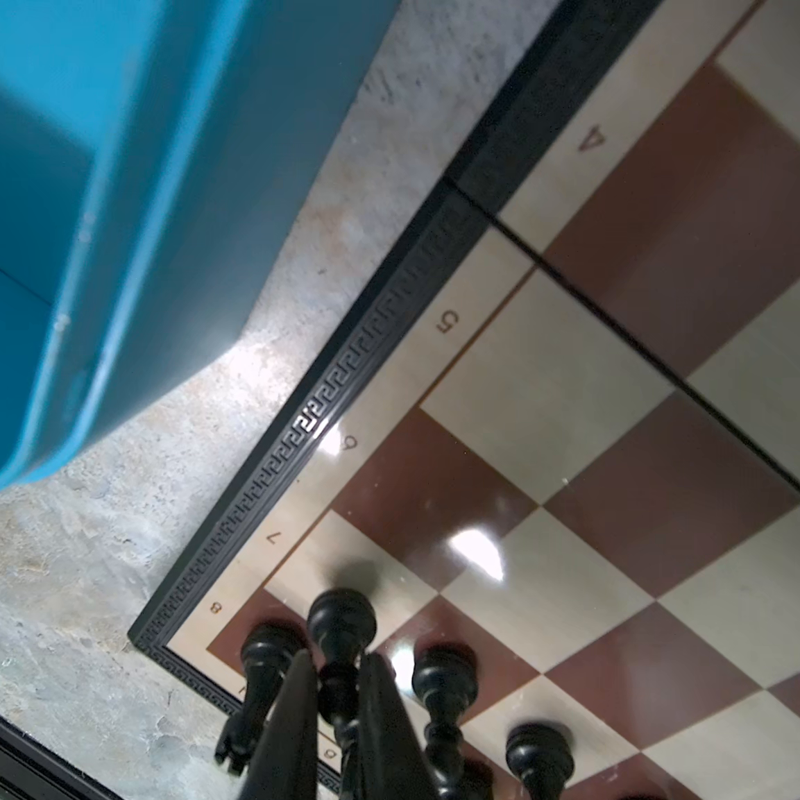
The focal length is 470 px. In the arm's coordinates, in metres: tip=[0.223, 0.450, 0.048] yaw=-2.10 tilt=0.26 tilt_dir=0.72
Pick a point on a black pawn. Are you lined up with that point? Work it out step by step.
Black pawn: at (341, 622)
Where the gripper would land: (339, 641)
Error right in the picture ~ 0.000 m
Error up in the picture ~ -0.001 m
Picture right, in the arm's axes = (cos(yaw), sin(yaw)) = (cos(-2.10), sin(-2.10)) = (-0.505, -0.863)
Picture up, in the arm's axes = (-sin(yaw), cos(yaw)) = (0.863, -0.505)
Move = error right * picture right + error up * picture up = 0.000 * (-0.505, -0.863) + (-0.001) * (0.863, -0.505) = (-0.001, 0.001) m
Target = tip + move = (0.223, 0.450) + (-0.001, 0.001) = (0.222, 0.451) m
Length of the move = sqrt((-0.001)**2 + 0.001**2) = 0.001 m
Lined up (within 0.02 m)? 0.001 < 0.02, so yes
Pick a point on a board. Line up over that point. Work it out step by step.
Board: at (551, 375)
Where the gripper would land: (339, 641)
Error right in the picture ~ 0.037 m
Error up in the picture ~ 0.056 m
Picture right, in the arm's axes = (cos(yaw), sin(yaw)) = (cos(-2.10), sin(-2.10)) = (-0.505, -0.863)
Picture up, in the arm's axes = (-sin(yaw), cos(yaw)) = (0.863, -0.505)
Move = error right * picture right + error up * picture up = 0.037 * (-0.505, -0.863) + 0.056 * (0.863, -0.505) = (0.030, -0.060) m
Target = tip + move = (0.223, 0.450) + (0.030, -0.060) = (0.253, 0.390) m
Length of the move = sqrt(0.030**2 + (-0.060)**2) = 0.067 m
Already lined up (within 0.02 m)? 0.067 >= 0.02, so no
